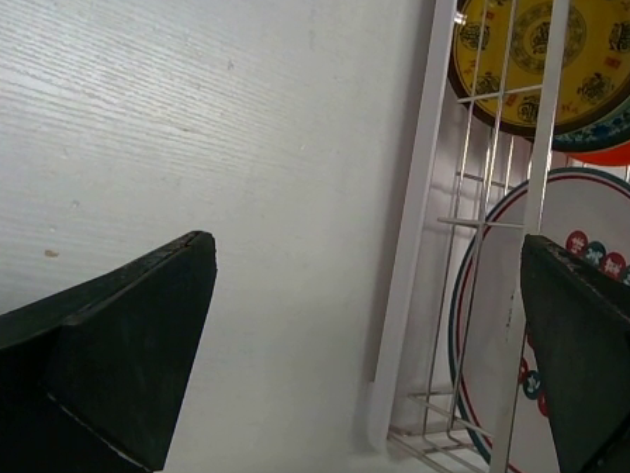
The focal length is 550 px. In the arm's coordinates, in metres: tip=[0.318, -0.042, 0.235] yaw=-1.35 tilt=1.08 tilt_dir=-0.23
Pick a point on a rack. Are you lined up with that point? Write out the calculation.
Rack: at (433, 231)
Going straight down, the gripper lands at: (139, 220)
Gap right in the picture ≈ 0.222 m
Gap up in the picture ≈ -0.012 m
Picture right, in the arm's axes = (cos(yaw), sin(yaw)) = (cos(-1.35), sin(-1.35)) = (0.219, -0.976)
Picture up, in the arm's axes = (-sin(yaw), cos(yaw)) = (0.976, 0.219)
Move = gap right × picture right + gap up × picture up = 0.222 × (0.219, -0.976) + (-0.012) × (0.976, 0.219) = (0.037, -0.219) m
Goal = tip + move = (0.318, -0.042) + (0.037, -0.219) = (0.355, -0.261) m
Distance to move = √(0.037² + (-0.219)²) = 0.222 m
Lined up (within 0.02 m)? 0.222 ≥ 0.02, so no
